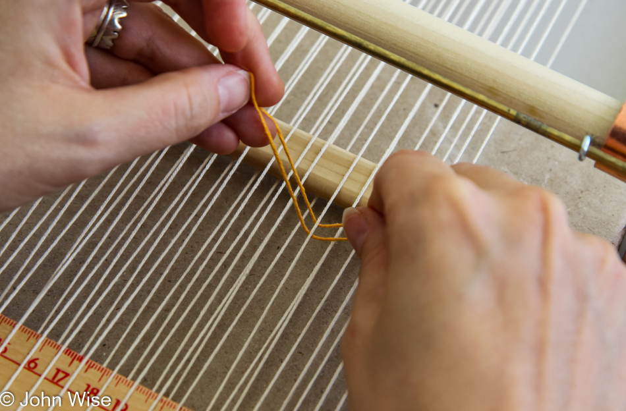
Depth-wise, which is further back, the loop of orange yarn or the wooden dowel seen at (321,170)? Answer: The wooden dowel
